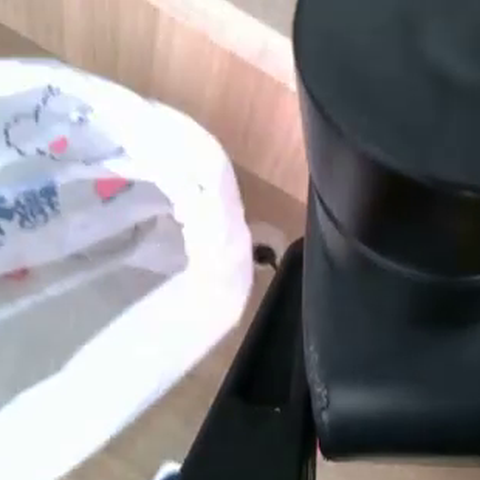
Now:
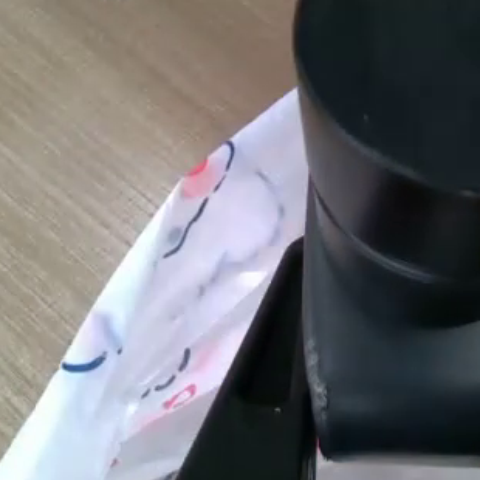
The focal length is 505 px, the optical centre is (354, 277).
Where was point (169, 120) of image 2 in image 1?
out of view
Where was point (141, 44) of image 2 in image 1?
out of view
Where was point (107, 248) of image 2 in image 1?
out of view
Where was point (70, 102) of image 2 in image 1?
out of view
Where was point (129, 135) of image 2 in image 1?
out of view
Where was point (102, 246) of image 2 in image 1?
out of view
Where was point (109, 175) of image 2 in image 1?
out of view
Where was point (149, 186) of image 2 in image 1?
out of view
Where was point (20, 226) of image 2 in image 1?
out of view
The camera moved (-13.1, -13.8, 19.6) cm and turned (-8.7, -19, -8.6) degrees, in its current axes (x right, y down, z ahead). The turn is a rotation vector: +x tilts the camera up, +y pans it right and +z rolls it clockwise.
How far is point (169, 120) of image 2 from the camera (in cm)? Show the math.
Same point in image 1: out of view, so can't triangulate
Depth by eye ≈ 27.3 cm
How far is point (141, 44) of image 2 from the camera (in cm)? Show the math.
Same point in image 1: out of view, so can't triangulate
Depth by eye ≈ 28.4 cm
